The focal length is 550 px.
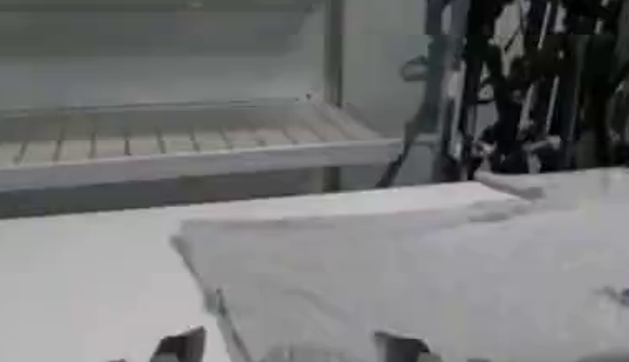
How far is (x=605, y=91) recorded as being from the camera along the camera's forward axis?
1472 millimetres

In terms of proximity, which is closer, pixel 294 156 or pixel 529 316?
pixel 529 316

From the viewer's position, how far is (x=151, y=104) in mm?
1191

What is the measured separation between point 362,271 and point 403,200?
163 mm

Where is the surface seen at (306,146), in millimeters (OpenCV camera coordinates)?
(-17, -59, 949)

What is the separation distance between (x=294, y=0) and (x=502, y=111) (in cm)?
50.2

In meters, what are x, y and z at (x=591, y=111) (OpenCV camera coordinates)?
(0.689, -0.171, 1.452)

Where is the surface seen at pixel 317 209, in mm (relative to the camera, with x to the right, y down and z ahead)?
(2, 27, 524)

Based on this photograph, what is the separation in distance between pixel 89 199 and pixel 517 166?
940mm

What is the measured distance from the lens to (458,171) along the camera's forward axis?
1.197 metres

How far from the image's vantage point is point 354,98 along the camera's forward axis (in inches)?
52.55

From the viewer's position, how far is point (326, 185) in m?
1.372

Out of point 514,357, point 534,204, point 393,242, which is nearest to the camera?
point 514,357

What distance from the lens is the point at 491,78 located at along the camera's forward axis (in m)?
1.152

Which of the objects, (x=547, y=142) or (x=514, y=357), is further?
(x=547, y=142)

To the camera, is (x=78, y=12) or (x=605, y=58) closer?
(x=78, y=12)

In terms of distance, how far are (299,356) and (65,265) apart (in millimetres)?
201

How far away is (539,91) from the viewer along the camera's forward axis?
4.082 feet

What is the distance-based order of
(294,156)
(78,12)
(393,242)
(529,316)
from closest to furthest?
(529,316) < (393,242) < (294,156) < (78,12)

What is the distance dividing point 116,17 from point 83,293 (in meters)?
0.900

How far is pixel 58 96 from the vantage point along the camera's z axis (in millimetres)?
1115

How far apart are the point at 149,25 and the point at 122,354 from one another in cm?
97.6

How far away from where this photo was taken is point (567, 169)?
1.295 m
